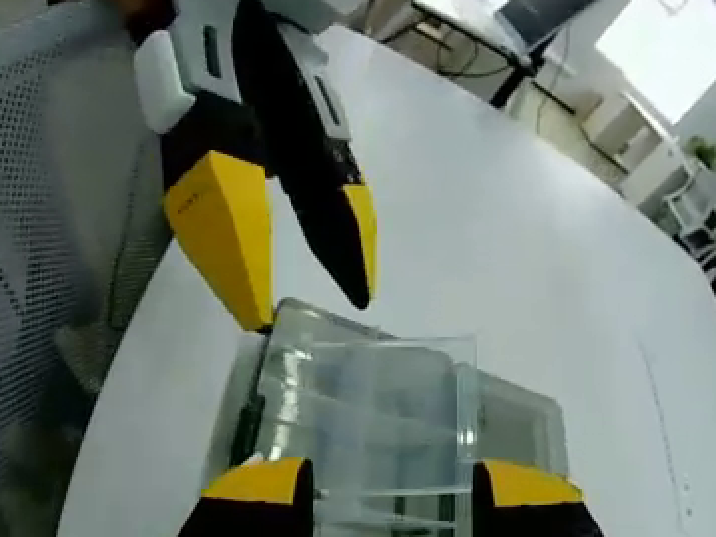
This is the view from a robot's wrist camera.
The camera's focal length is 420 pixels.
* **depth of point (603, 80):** 386.3 cm.
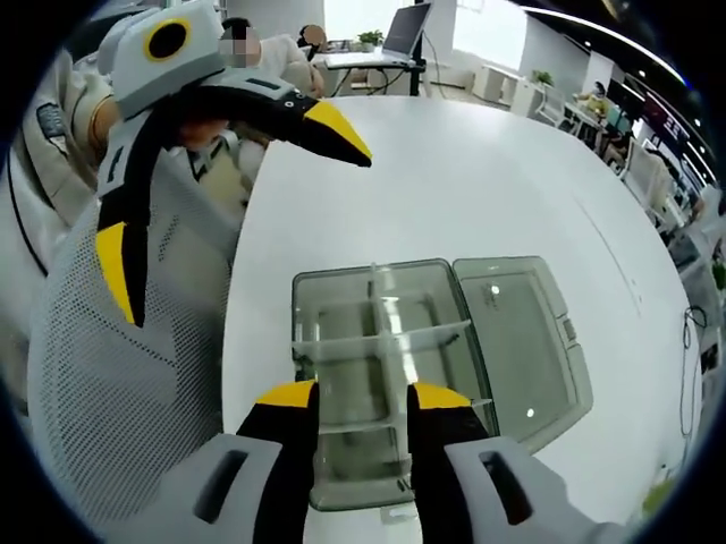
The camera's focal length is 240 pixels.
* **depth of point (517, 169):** 34.3 cm.
